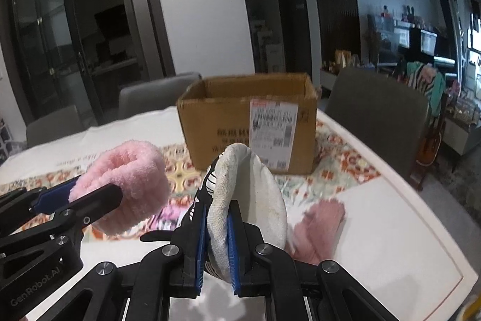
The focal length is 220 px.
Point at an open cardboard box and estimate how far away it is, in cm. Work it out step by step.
Location: (247, 122)
Edges: (180, 124), (316, 124)
Apparent size = 316 − 180 = 136 px
Actual size ≈ 23.1 cm
Depth = focal length × actual size / apparent size = 220 × 23.1 / 136 = 37.4 cm
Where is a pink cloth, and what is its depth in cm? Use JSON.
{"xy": [318, 232], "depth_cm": 21.8}
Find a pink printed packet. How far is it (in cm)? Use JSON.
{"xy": [170, 214], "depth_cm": 31.7}
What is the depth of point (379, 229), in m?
0.241
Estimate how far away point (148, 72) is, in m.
1.713
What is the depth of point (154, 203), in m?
0.161
